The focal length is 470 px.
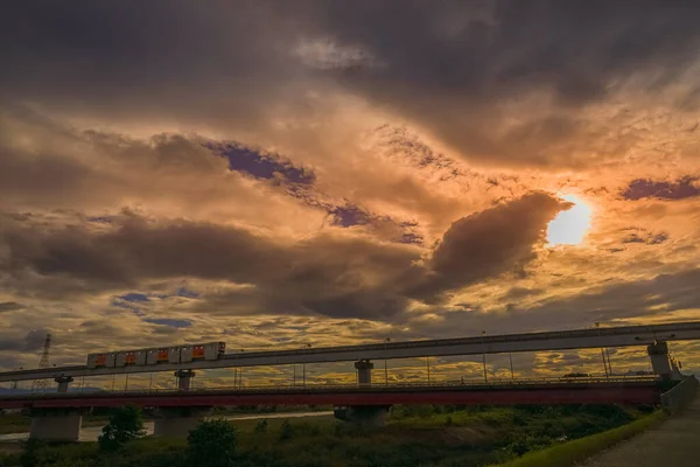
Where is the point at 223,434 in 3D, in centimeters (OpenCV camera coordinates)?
(-1539, 2447, 5756)

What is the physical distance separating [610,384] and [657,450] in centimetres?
4058

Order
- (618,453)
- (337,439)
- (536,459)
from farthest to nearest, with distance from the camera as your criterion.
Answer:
(337,439)
(618,453)
(536,459)

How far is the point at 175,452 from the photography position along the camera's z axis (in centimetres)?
6669

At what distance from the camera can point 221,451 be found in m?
56.8

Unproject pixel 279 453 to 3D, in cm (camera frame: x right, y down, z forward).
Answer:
(-987, 3074, 6619)

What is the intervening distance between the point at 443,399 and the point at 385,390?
9.96 metres

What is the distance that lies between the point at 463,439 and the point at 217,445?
43.0 m

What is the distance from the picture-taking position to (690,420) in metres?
36.9

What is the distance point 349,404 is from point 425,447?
13474 millimetres

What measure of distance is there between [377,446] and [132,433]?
4109 centimetres

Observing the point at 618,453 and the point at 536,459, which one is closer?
the point at 536,459

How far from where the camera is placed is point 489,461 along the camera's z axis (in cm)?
5172

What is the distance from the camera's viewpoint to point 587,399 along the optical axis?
60.1m

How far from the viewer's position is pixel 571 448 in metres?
22.3

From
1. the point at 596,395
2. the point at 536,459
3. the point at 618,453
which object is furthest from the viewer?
the point at 596,395

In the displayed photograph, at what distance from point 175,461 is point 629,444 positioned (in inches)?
2171

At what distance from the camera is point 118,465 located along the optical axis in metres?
63.2

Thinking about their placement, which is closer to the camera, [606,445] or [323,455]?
[606,445]

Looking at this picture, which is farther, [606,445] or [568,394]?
[568,394]

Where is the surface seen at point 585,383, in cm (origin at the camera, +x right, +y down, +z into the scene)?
(3080, 1964, 6203)

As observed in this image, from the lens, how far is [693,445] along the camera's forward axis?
25.1m

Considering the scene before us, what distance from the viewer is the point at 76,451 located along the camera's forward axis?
246ft
